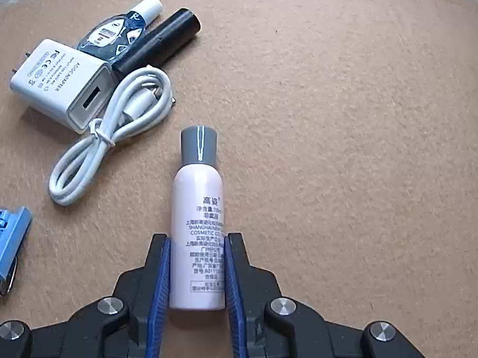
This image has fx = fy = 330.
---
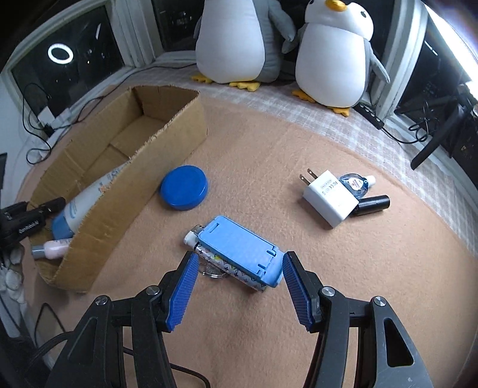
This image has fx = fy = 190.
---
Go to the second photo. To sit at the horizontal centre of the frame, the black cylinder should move left.
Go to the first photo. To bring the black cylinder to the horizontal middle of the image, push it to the right.
